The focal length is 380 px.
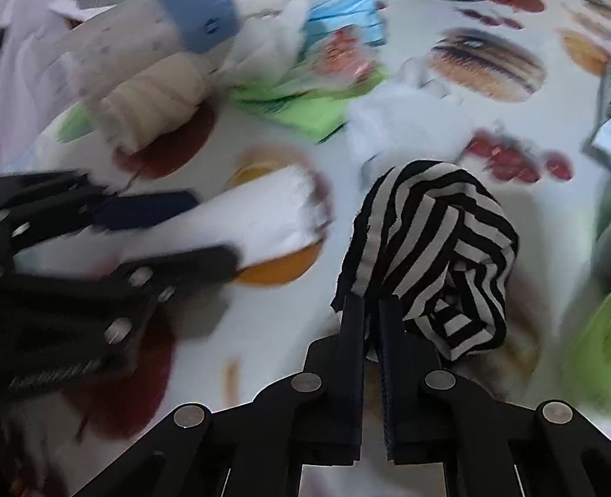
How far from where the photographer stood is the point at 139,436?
0.489 ft

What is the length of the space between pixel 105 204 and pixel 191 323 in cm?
7.1

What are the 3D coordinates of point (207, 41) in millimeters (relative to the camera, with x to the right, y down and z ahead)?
(-82, -155, 253)

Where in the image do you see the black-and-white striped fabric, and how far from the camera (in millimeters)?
[439,255], 127 millimeters

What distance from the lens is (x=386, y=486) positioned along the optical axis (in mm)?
125

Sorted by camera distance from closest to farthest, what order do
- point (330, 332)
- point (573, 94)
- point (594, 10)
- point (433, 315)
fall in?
point (433, 315), point (330, 332), point (573, 94), point (594, 10)

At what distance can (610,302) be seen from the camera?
10.8 centimetres

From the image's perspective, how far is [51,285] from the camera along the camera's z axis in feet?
0.371

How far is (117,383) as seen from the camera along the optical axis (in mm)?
164

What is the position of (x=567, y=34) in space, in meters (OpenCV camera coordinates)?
(0.253, -0.210, 0.260)

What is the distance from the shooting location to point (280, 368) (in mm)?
157

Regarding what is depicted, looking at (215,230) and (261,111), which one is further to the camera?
(261,111)

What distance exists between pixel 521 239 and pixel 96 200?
21.4 cm

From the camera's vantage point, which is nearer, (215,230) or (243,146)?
(215,230)

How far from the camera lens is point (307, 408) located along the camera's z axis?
0.258ft

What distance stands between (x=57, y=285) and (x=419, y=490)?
0.154 metres

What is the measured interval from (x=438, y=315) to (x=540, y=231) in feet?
0.283

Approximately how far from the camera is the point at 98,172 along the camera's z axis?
24.4 cm
